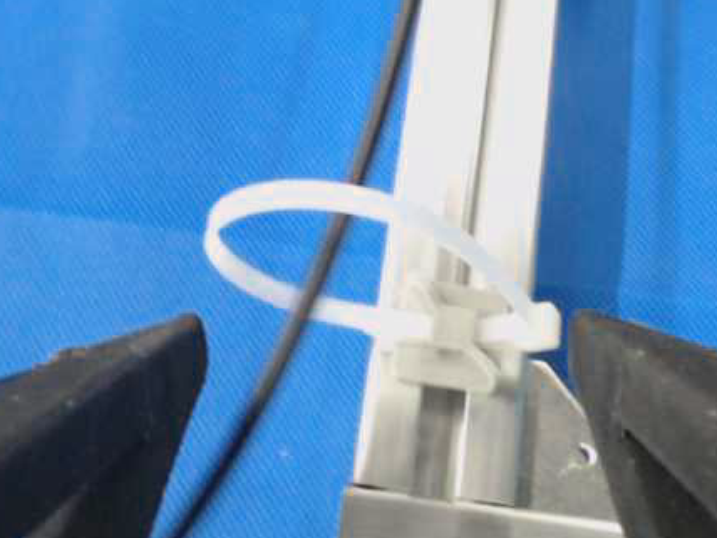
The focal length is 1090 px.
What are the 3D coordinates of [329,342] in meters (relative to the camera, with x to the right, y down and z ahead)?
(-0.006, 0.016, 0.236)

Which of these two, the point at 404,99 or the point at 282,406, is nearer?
the point at 282,406

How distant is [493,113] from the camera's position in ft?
0.74

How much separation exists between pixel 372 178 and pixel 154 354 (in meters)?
0.13

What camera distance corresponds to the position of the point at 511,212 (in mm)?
216

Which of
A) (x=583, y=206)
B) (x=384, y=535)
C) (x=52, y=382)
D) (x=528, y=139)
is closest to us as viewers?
(x=52, y=382)

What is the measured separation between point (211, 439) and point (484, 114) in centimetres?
8.8

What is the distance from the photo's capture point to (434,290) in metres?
0.20

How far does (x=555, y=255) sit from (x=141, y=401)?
136 mm

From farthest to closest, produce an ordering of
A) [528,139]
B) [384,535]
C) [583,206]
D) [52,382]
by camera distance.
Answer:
[583,206] > [528,139] > [384,535] > [52,382]

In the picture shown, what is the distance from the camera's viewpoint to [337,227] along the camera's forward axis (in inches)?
9.60

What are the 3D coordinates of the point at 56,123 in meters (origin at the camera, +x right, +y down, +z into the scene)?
(-0.071, -0.034, 0.258)

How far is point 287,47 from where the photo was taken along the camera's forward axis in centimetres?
26.7

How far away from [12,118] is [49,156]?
0.047 feet

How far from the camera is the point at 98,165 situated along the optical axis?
25.4 centimetres

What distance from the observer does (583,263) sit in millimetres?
243

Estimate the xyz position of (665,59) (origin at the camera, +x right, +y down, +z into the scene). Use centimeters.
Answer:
(7.6, -5.2, 26.7)

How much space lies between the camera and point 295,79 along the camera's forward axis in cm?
26.4

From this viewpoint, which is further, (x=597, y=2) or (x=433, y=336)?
(x=597, y=2)

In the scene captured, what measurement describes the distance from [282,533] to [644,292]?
3.73 inches

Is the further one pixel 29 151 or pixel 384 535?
pixel 29 151

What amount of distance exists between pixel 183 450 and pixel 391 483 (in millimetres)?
52

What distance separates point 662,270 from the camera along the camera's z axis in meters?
0.24
